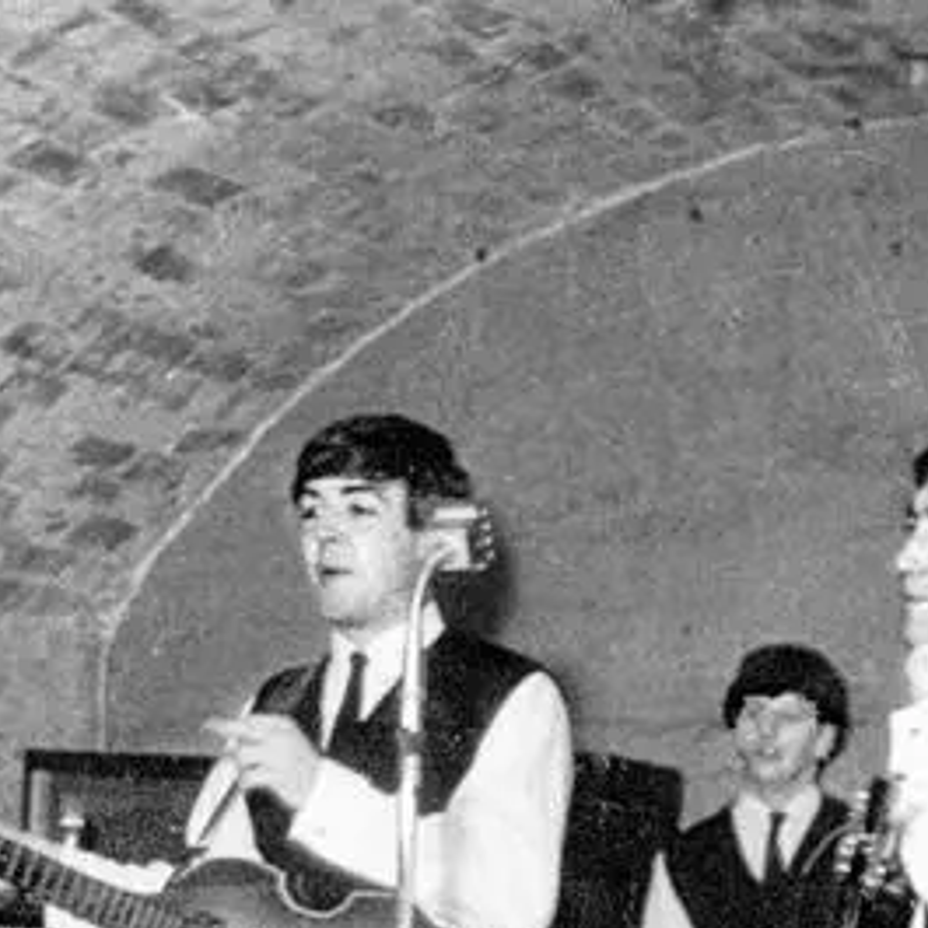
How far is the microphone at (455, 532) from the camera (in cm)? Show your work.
Edge pixels: (423, 536), (496, 536)
Actual size across the line of sight ~ 10.0 cm
Size in pixels = 496 - 423 = 73 px
Focal length ~ 2720 px
Distance = focal length * actual size / size in pixels = 2720 * 10.0 / 73 = 372.6 cm
